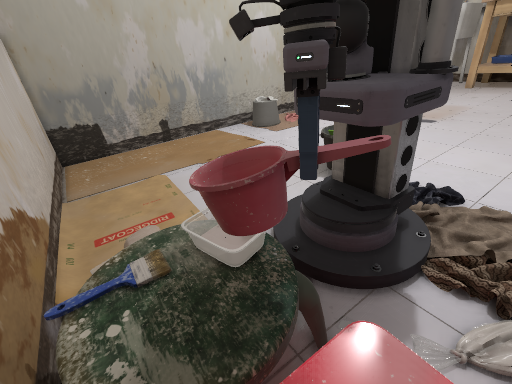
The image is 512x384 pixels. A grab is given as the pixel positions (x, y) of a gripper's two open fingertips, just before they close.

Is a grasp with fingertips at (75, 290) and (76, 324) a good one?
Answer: No

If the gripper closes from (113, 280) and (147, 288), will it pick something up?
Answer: Yes

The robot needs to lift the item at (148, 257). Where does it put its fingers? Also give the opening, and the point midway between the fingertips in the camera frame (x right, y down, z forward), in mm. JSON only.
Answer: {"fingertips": [[111, 278], [121, 294]], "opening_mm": 58, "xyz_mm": [-262, 176, 480]}

